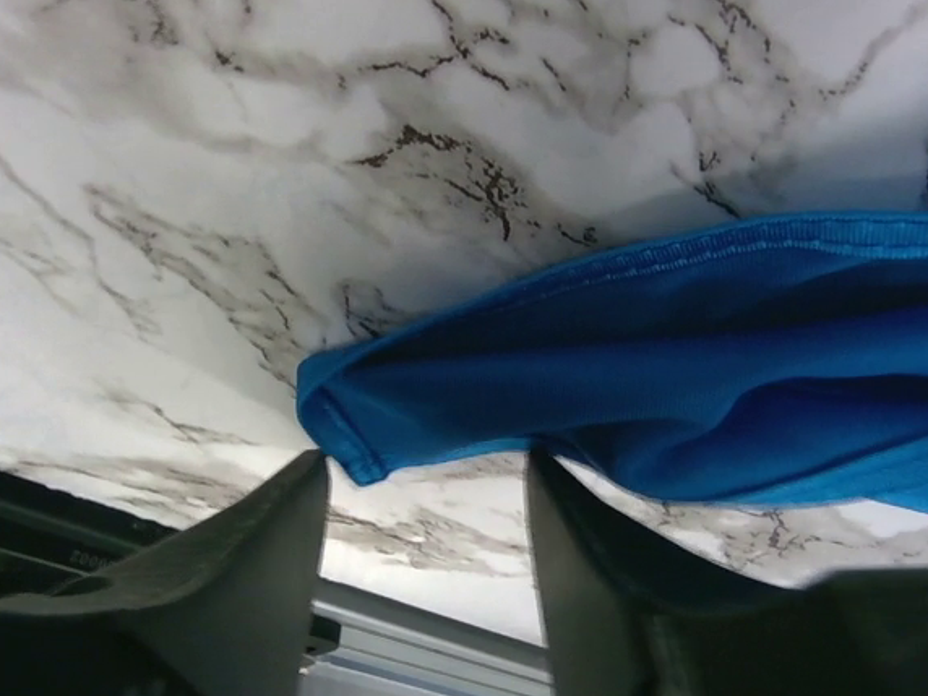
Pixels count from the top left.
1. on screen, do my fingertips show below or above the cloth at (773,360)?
below
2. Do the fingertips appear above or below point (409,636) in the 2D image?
above
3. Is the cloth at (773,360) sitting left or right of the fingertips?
right
